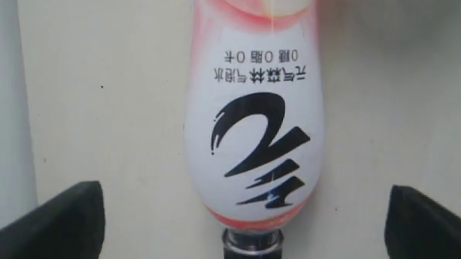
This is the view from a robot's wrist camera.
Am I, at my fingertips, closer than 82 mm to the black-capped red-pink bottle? yes
